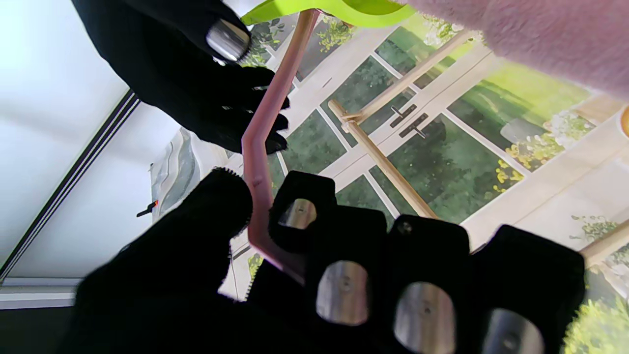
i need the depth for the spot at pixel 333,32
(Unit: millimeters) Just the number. 820
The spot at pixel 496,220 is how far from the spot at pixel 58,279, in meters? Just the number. 1.49
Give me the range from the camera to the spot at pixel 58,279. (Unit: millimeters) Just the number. 1038
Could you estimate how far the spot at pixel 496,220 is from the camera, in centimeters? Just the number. 43
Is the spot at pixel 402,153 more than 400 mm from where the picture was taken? yep
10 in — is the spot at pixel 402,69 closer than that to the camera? nope
